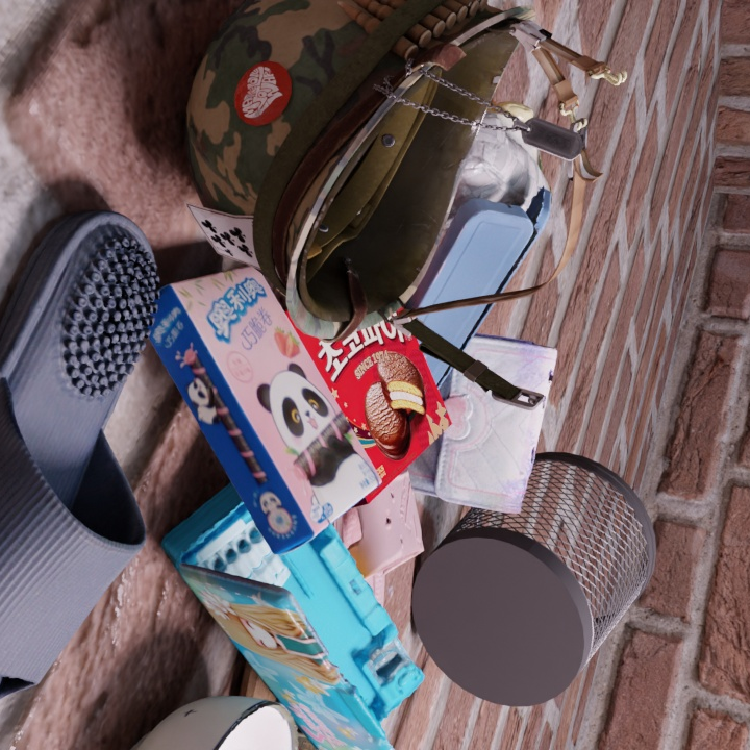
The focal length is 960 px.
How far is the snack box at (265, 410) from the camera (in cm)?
53.6
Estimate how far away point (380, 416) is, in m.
0.656
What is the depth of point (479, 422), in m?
0.854
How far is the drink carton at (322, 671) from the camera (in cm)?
71.6
